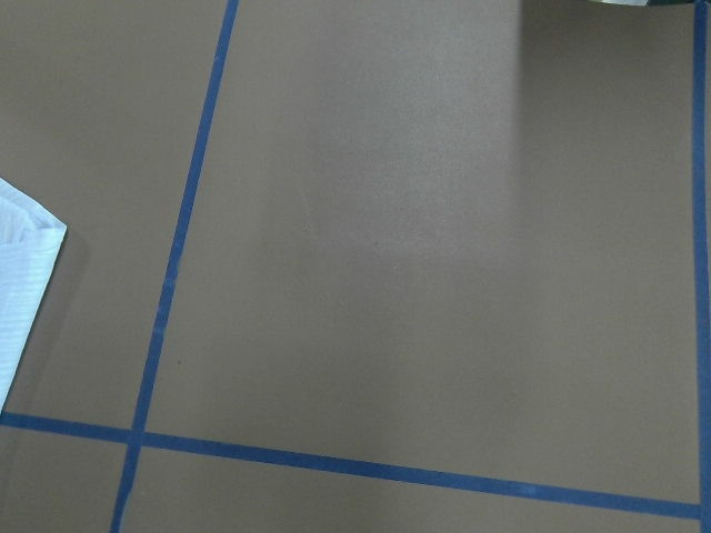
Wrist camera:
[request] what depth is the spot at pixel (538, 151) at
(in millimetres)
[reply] About 413 mm
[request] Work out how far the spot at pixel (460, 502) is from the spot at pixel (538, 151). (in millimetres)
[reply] About 272 mm
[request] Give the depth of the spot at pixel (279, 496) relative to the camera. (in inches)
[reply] About 14.2 in
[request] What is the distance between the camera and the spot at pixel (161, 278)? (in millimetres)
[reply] About 404 mm
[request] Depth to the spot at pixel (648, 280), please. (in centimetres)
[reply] About 38.4 cm
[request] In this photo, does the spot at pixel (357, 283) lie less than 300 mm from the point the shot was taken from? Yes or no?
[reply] No
